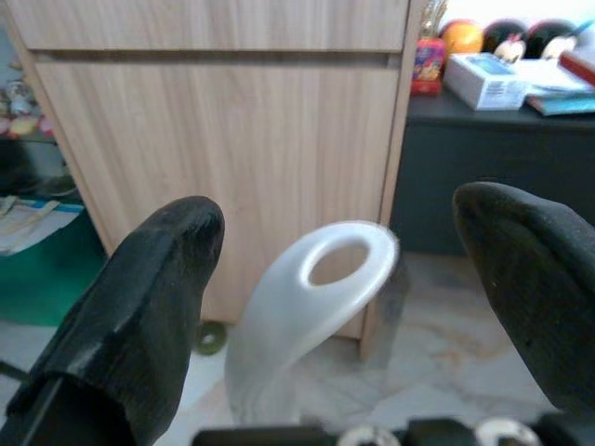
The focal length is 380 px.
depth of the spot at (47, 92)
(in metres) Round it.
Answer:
Roughly 0.60 m.
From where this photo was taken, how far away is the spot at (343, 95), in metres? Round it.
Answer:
0.53 m, roughly.
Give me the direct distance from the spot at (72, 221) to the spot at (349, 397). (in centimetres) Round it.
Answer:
I get 80 cm.
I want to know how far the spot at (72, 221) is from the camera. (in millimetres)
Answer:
The camera is 958 mm from the spot at (72, 221).
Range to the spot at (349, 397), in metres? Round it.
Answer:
0.84 m.
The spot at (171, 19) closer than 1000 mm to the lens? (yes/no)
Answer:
yes
